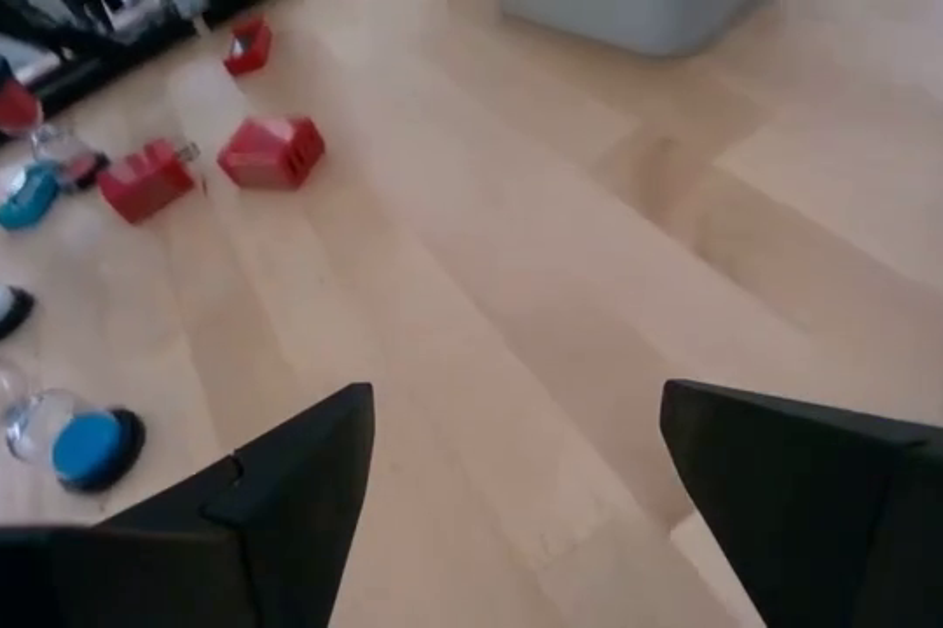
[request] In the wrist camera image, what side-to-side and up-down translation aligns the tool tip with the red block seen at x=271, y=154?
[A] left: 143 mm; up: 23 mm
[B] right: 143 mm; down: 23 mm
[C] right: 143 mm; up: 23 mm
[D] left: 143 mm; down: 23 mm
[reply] [A] left: 143 mm; up: 23 mm
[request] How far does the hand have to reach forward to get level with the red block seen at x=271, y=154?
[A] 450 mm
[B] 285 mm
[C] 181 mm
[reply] [B] 285 mm
